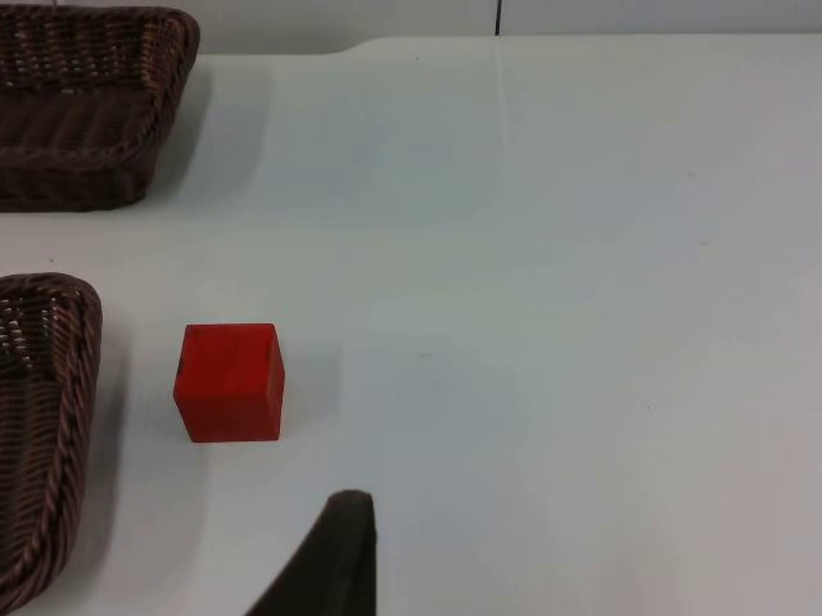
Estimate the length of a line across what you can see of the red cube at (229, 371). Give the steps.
Real size ≈ 6.7 cm
Endpoints: (229, 324), (229, 442)
Size in pixels = 442 − 324 = 118 px
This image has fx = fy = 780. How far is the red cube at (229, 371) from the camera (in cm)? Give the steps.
Distance from the camera = focal length × real size ÷ size in pixels = 780 × 6.7 ÷ 118 = 44.3 cm
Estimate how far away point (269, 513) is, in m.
0.416
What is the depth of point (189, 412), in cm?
41.7
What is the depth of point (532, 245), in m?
0.545
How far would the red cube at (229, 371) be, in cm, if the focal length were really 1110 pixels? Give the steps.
Distance from the camera = focal length × real size ÷ size in pixels = 1110 × 6.7 ÷ 118 = 63.0 cm
